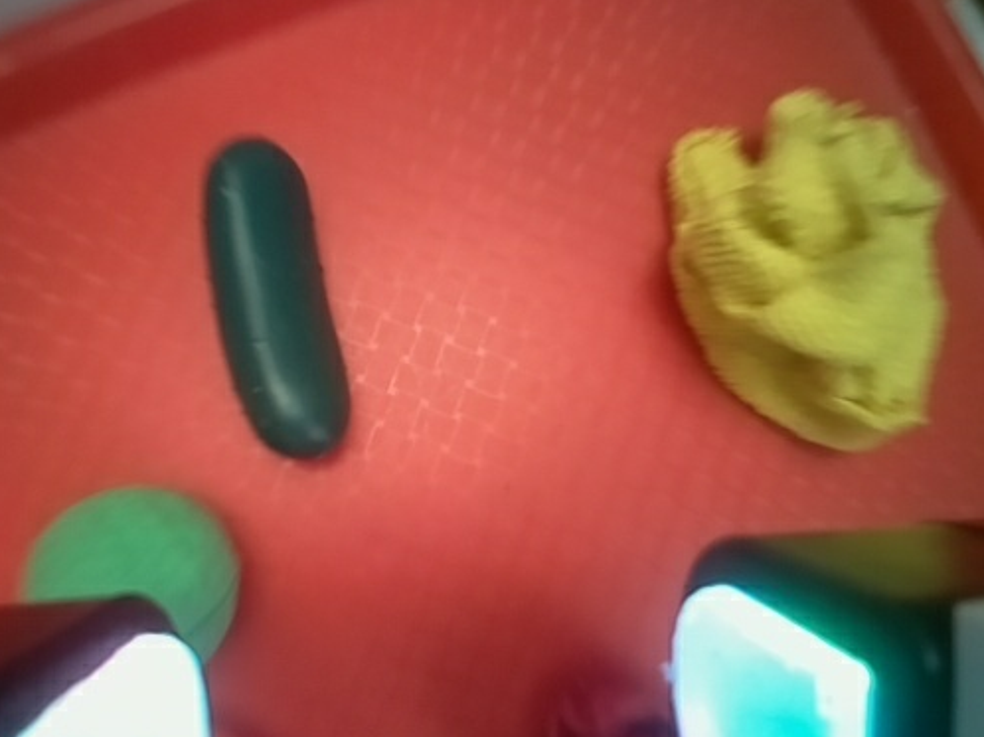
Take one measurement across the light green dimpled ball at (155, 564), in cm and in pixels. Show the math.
Real span ≈ 3.7 cm
Endpoints: (47, 527), (236, 592)
Apparent span = √((236 − 47)² + (592 − 527)²) = 200 px
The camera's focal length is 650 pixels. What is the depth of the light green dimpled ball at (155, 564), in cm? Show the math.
Distance from the camera = focal length × real span ÷ apparent span = 650 × 3.7 ÷ 200 = 12.0 cm
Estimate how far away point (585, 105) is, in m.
0.17
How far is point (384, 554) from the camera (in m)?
0.15
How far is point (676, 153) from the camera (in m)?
0.15
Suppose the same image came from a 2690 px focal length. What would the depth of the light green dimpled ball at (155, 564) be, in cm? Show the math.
Distance from the camera = focal length × real span ÷ apparent span = 2690 × 3.7 ÷ 200 = 49.8 cm
